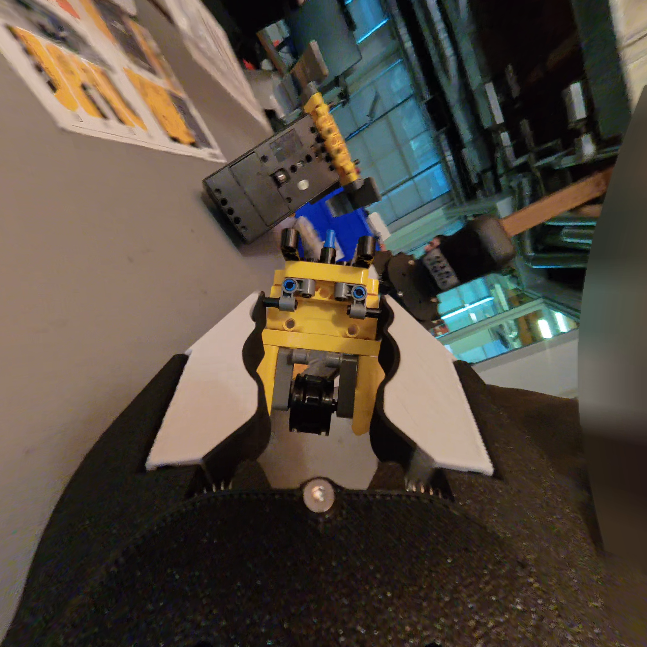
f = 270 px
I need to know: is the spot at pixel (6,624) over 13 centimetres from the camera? no
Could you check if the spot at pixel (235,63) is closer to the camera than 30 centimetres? no
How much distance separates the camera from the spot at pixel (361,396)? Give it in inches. roughly 5.2 inches
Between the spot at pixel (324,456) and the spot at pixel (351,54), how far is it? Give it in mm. roughly 5942 millimetres
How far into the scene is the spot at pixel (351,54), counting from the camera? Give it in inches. roughly 167.8 inches
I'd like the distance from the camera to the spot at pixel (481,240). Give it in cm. roughly 20.7 centimetres
